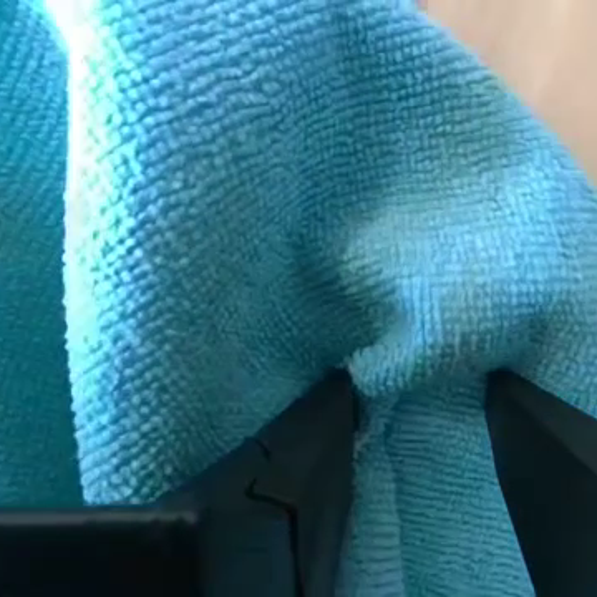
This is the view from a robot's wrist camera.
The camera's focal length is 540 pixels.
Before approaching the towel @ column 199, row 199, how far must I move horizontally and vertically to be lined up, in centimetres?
Left 3.7 cm; up 4.2 cm.

